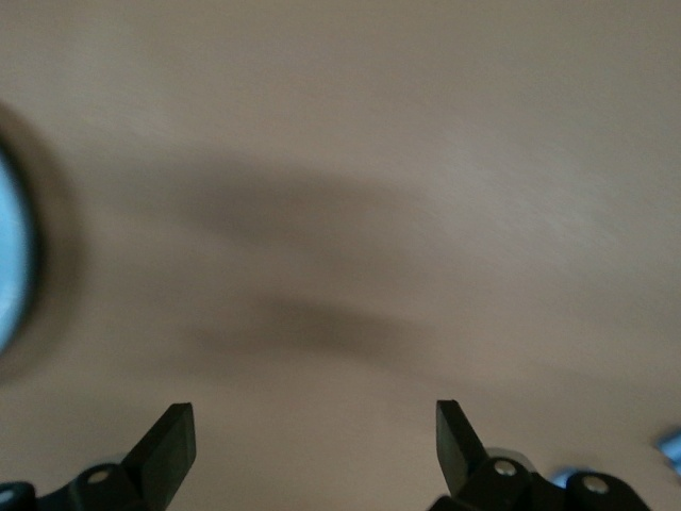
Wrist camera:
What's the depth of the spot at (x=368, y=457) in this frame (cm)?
25.4 centimeters.
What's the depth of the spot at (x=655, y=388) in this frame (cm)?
23.1 centimeters.
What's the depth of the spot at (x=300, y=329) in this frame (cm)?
24.7 centimeters.
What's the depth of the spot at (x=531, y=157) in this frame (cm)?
22.1 centimeters.
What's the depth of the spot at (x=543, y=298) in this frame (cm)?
23.0 centimeters.
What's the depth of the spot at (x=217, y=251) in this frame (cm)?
24.6 centimeters.
